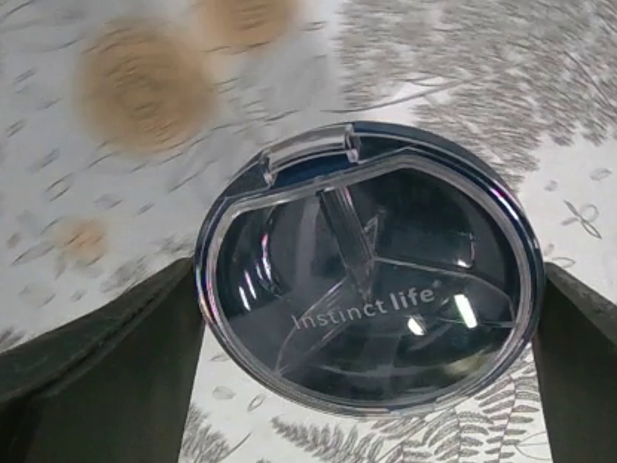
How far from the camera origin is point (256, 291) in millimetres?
137

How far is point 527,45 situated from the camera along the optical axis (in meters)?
0.206

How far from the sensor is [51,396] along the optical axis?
0.263ft

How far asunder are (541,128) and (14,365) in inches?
7.15

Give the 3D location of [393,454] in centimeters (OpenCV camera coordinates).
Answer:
(3.3, 8.5, 24.8)

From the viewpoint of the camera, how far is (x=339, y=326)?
13.6 cm

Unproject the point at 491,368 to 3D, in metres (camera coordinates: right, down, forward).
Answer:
(0.039, 0.029, 0.134)

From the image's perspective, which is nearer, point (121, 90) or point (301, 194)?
point (301, 194)

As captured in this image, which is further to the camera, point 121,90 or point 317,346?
point 121,90

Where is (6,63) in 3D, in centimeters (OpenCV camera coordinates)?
(-8.7, -4.9, 19.2)

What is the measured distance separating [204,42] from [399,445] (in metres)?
0.163

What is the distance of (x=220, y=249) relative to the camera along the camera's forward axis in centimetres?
13.4

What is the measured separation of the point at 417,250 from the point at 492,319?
0.022 m

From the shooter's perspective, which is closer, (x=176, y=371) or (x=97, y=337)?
(x=97, y=337)

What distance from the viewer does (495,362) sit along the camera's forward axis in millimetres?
133

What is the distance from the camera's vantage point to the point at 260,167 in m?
0.130

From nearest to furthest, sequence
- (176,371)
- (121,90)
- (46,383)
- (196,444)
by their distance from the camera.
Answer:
(46,383) < (176,371) < (121,90) < (196,444)

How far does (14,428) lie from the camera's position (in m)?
0.073

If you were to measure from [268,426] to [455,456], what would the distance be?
0.076 m

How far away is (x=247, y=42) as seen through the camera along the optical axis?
0.645ft

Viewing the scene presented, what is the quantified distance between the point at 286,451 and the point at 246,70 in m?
0.138

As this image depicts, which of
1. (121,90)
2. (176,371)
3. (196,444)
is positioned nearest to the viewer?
(176,371)

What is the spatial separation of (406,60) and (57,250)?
12.6 centimetres
